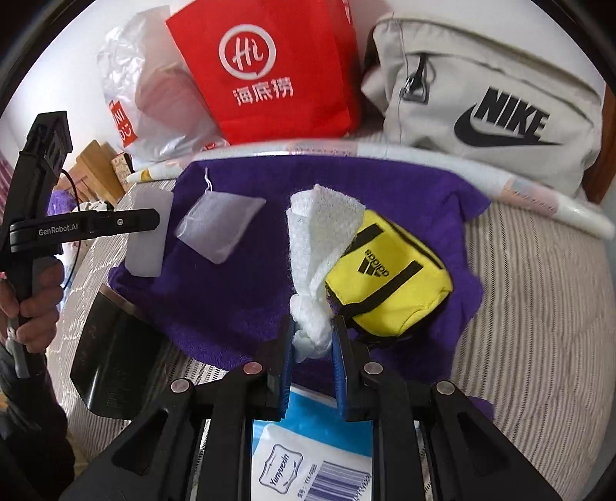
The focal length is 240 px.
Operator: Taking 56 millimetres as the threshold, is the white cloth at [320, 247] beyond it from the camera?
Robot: yes
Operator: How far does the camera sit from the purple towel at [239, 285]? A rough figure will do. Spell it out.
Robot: two hundred six millimetres
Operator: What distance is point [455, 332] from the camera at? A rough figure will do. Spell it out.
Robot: one hundred twenty-four millimetres
